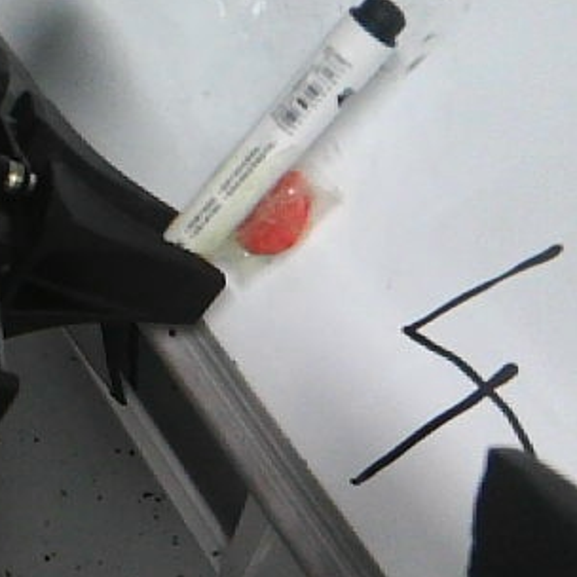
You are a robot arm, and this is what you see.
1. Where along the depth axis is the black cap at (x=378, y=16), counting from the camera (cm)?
The camera is 25.0 centimeters from the black cap at (x=378, y=16).
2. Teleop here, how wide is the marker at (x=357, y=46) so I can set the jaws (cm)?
Close to 1.5 centimeters.
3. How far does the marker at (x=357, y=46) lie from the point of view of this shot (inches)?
9.9 inches from the camera.
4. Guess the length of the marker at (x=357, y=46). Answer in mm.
Probably 89 millimeters.
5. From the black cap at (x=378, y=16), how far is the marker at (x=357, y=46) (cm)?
Around 0.9 centimeters, point to point.
